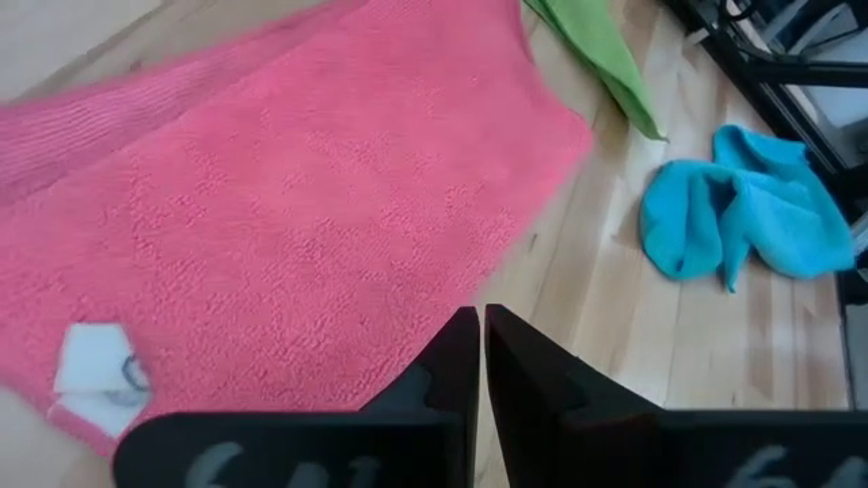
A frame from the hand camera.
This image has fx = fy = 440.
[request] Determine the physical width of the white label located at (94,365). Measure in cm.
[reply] 3.1cm.
